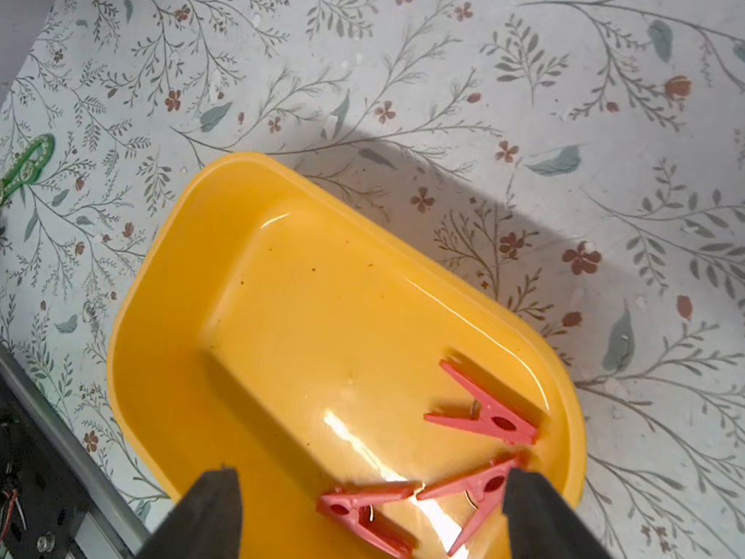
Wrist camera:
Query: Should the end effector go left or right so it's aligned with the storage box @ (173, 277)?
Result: Left, that's it.
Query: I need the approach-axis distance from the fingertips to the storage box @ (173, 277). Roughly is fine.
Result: About 20 cm.
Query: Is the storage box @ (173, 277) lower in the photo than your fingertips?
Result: No.
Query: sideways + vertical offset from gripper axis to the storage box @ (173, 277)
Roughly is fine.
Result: It's 12 cm left and 8 cm down.
